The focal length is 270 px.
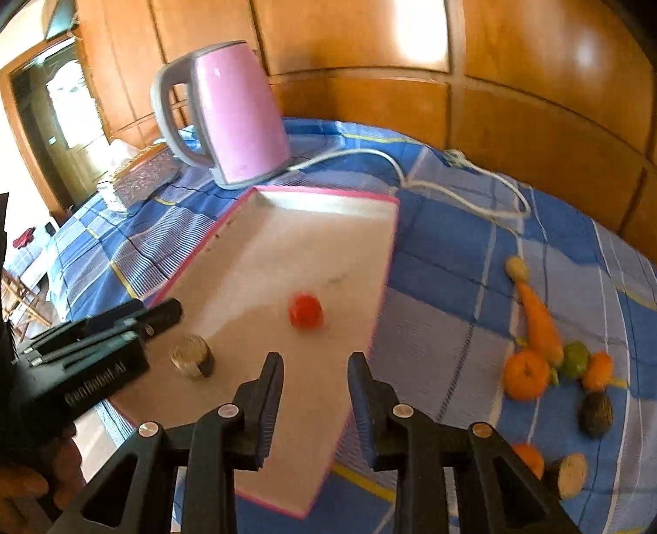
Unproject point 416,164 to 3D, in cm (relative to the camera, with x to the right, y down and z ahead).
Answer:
(13.7, -16.1, 38.2)

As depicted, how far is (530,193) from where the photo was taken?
329mm

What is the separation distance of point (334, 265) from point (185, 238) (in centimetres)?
21.2

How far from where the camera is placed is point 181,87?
1.879 ft

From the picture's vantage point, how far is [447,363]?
7.03 inches

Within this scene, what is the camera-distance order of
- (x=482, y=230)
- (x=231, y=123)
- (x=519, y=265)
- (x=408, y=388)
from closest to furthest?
(x=408, y=388), (x=519, y=265), (x=482, y=230), (x=231, y=123)

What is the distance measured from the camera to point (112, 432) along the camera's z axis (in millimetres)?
148

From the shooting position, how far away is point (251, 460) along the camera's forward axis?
0.192 ft

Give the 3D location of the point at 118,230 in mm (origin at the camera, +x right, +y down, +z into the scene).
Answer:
(-411, -82, 410)

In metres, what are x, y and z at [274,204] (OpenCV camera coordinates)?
(-0.068, -0.081, 0.334)

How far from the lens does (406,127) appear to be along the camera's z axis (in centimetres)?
42.2

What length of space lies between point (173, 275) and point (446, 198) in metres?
0.317

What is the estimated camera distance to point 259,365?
18.6 cm

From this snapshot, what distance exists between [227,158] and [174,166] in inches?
9.65

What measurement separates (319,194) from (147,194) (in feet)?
1.324

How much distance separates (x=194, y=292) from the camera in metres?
0.239

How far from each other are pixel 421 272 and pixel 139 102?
3.646 ft

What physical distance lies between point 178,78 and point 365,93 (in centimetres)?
31.4

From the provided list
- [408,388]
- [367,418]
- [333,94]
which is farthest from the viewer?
[333,94]

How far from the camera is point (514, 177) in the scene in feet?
1.202

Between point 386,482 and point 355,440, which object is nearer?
point 386,482

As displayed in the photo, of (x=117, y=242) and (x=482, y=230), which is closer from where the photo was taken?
(x=482, y=230)
